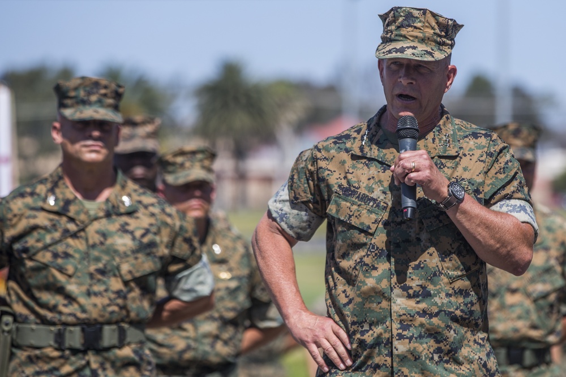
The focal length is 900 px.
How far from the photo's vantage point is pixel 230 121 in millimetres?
69688

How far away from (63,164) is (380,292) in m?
2.45

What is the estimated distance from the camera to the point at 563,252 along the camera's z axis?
21.4ft

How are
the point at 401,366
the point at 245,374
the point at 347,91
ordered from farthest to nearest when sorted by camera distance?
the point at 347,91 > the point at 245,374 > the point at 401,366

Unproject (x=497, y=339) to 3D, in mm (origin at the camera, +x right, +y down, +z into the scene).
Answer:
(1542, 1092, 6473)

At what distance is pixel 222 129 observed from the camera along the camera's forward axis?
6938 cm

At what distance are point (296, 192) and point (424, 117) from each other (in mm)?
627

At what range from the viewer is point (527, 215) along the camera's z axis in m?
3.53

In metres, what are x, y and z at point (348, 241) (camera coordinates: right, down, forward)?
(0.27, 0.21, 3.65)

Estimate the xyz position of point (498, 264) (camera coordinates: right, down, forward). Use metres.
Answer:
(0.83, 0.29, 3.47)

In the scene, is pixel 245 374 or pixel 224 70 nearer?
pixel 245 374

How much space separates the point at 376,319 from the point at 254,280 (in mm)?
3263

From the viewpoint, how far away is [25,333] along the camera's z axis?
4.83 metres

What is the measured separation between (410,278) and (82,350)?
211 cm

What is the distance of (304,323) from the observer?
3.66 m

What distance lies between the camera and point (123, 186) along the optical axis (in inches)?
209

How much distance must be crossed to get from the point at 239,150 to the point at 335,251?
6859cm

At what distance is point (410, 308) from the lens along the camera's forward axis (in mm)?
3527

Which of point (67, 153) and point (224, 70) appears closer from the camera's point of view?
point (67, 153)

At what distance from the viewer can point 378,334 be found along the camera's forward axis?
11.7 ft

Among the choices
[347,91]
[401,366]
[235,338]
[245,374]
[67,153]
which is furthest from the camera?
[347,91]

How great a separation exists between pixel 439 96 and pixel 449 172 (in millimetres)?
315

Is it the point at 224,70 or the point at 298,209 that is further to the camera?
the point at 224,70
